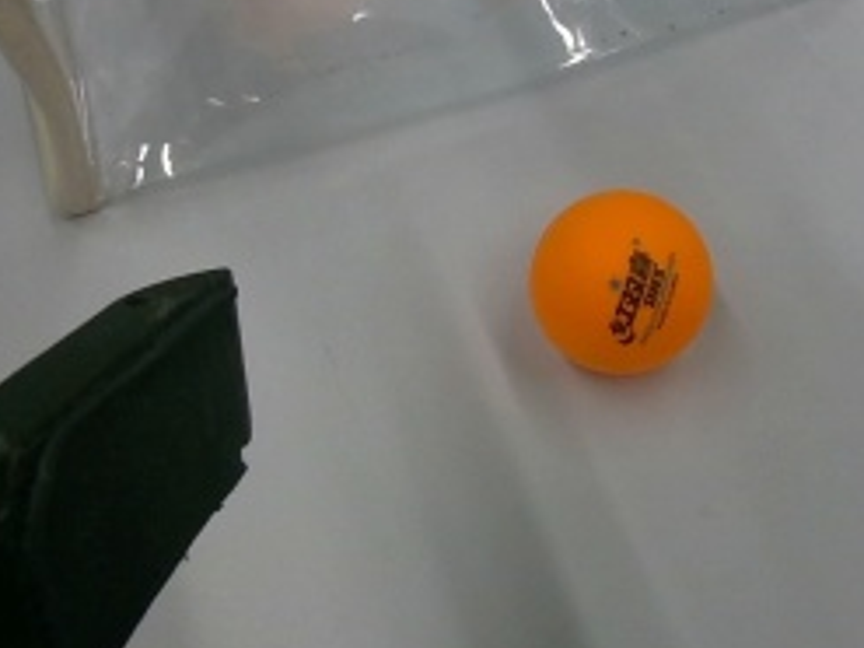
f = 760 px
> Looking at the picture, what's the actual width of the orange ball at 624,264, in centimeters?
3.7
